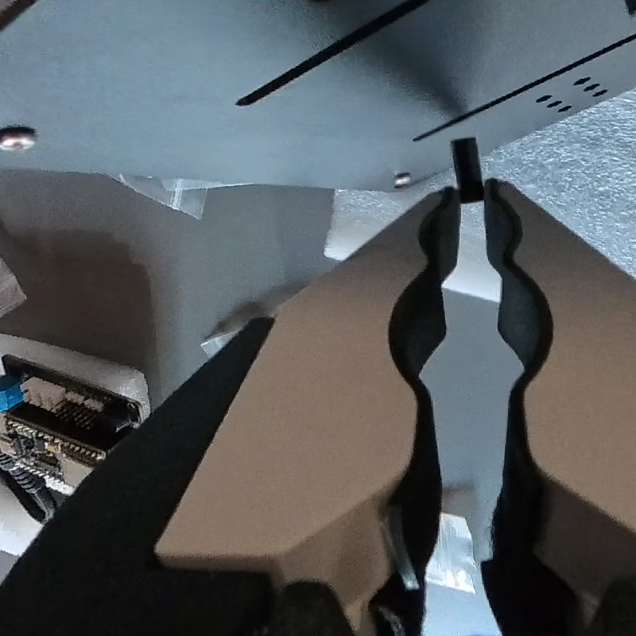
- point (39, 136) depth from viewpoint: 0.11 metres
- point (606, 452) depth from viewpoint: 0.07 metres
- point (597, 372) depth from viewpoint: 0.08 metres
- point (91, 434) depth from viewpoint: 0.28 metres
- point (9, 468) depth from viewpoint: 0.33 metres
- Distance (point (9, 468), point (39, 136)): 0.25 metres
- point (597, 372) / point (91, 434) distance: 0.24 metres
